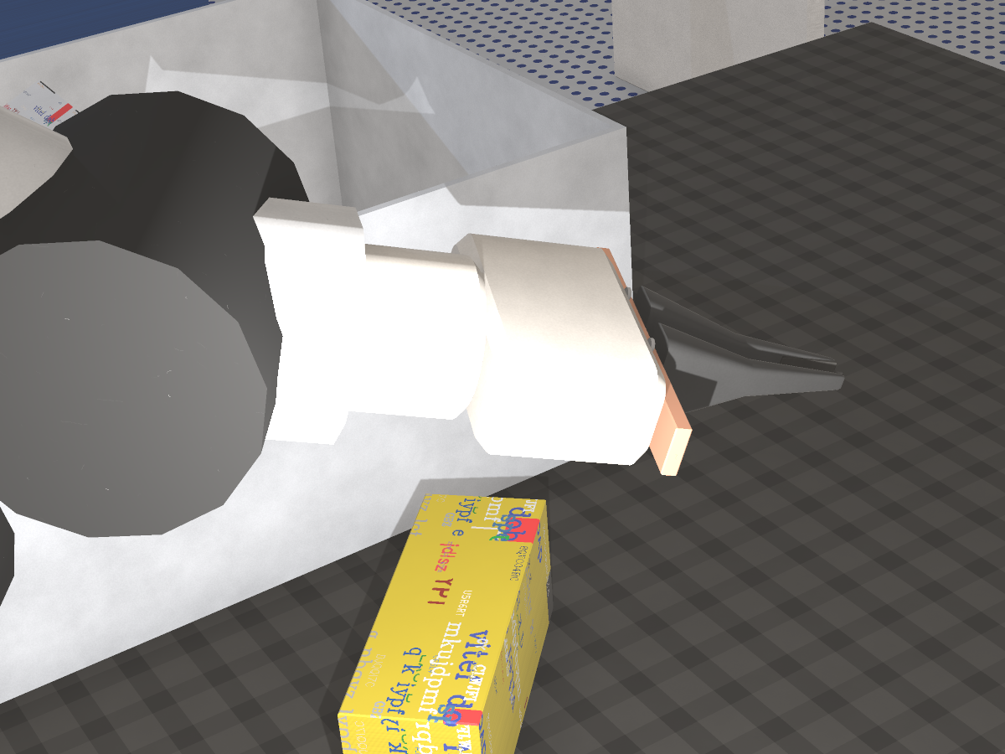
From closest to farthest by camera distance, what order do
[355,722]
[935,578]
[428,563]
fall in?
[355,722], [428,563], [935,578]

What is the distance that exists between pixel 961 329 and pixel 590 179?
35.0cm

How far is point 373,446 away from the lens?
1104mm

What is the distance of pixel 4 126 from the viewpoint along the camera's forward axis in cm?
59.9

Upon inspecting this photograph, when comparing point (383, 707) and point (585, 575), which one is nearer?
point (383, 707)

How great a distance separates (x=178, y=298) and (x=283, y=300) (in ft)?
0.16

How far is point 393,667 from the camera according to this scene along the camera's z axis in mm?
910

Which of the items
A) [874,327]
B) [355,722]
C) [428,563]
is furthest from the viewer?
[874,327]

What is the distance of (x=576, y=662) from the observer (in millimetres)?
1023

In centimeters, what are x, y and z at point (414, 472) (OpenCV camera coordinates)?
(-5.4, 5.9, 113.0)

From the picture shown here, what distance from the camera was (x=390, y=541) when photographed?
113.6 centimetres

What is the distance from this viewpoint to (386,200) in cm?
142.5

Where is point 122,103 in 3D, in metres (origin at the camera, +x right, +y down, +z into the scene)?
(-0.131, -0.094, 0.631)

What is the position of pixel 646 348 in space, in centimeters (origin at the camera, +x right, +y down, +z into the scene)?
(4.9, -1.0, 62.9)

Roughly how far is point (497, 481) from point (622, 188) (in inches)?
8.01

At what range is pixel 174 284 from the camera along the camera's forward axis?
54.3 centimetres

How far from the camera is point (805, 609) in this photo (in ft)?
3.44

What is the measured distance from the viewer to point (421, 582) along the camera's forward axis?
968mm

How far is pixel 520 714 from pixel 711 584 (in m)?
0.16

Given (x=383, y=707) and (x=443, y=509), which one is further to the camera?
(x=443, y=509)

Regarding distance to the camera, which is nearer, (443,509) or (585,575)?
(443,509)

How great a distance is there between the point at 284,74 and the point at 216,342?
2.959ft

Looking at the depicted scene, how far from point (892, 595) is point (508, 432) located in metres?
0.51
